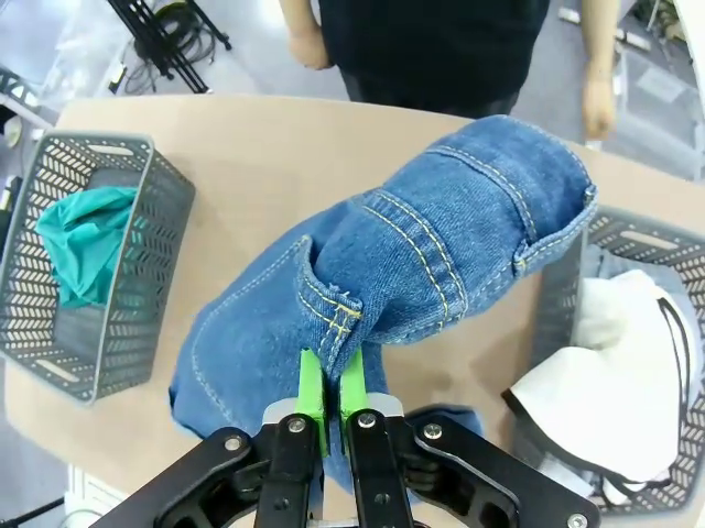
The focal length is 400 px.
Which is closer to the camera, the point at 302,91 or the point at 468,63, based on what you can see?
the point at 468,63

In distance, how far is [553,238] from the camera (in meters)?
0.151

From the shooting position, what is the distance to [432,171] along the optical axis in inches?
6.15

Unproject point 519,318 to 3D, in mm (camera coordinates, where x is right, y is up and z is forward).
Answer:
(193, -50, 436)

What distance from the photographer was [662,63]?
1.363m

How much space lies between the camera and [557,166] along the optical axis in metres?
0.156

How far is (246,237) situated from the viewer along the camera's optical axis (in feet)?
1.567

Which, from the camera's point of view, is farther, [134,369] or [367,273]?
[134,369]

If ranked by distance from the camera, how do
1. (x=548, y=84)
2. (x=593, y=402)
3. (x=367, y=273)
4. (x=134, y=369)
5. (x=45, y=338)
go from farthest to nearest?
1. (x=548, y=84)
2. (x=45, y=338)
3. (x=134, y=369)
4. (x=593, y=402)
5. (x=367, y=273)

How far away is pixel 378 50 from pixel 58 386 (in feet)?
1.997

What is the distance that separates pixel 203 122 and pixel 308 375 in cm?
48.9

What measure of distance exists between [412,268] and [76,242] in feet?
1.281

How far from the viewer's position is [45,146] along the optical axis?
1.325ft

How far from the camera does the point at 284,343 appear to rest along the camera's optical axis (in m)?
0.178

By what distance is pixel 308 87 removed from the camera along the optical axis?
56.08 inches

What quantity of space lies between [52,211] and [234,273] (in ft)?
0.776

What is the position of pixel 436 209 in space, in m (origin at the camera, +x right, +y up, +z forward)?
(0.031, 0.025, 0.147)

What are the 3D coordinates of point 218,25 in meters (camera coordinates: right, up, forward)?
(-0.611, 1.138, 1.505)

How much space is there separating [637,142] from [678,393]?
1.336 meters

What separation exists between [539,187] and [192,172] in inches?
18.24

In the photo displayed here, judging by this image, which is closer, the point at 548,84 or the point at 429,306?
the point at 429,306

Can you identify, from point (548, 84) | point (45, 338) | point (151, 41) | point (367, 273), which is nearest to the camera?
point (367, 273)

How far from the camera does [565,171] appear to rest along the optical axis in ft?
0.513
